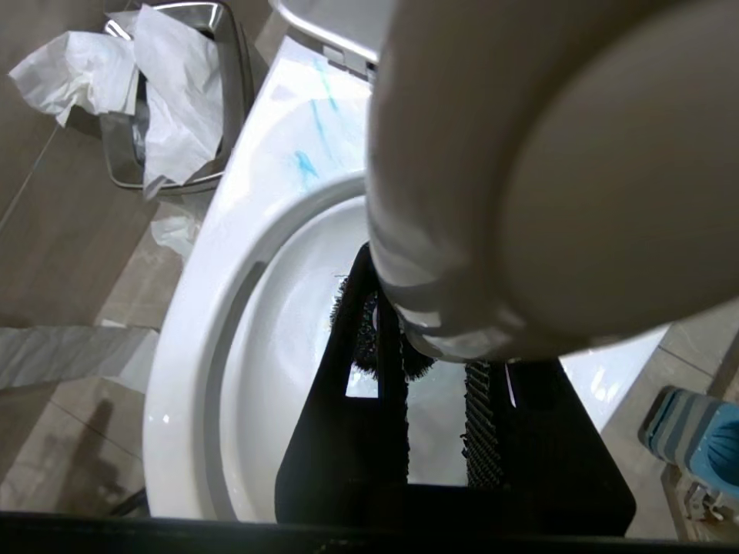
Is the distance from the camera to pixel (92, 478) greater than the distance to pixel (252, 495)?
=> yep
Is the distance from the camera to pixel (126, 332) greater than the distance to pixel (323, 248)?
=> yep
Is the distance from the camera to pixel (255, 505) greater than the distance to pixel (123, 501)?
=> nope
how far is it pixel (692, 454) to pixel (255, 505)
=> 52.6 centimetres
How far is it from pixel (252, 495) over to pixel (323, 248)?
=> 25.9 centimetres
